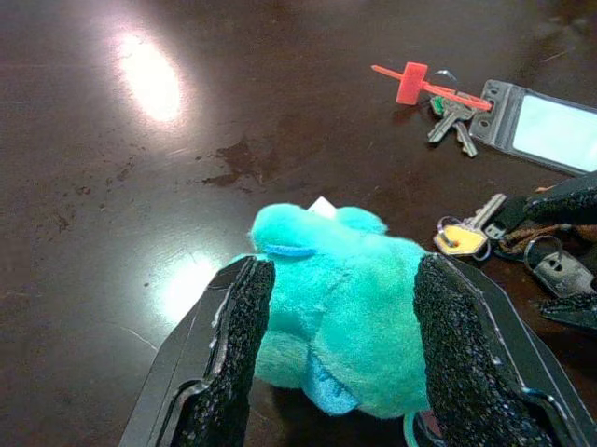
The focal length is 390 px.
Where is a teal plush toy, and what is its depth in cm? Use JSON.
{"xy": [340, 342], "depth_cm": 12.3}
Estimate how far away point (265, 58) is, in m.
0.257
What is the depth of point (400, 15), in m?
0.280
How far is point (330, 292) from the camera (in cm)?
12.8
